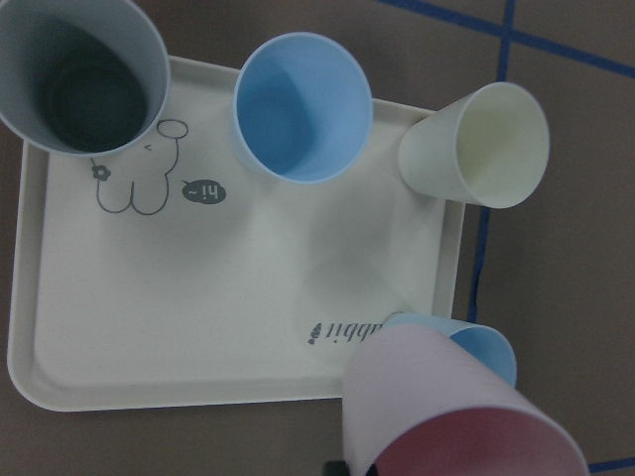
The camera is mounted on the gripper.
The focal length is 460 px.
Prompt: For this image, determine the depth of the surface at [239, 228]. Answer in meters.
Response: About 0.318 m

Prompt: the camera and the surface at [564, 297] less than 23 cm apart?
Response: Nope

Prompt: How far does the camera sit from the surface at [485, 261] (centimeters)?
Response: About 39.8 cm

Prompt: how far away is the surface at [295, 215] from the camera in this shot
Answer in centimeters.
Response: About 33.0 cm

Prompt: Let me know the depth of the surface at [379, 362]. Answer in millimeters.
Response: About 180 mm

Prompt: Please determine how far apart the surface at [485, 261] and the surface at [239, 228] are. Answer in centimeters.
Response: About 21.6 cm

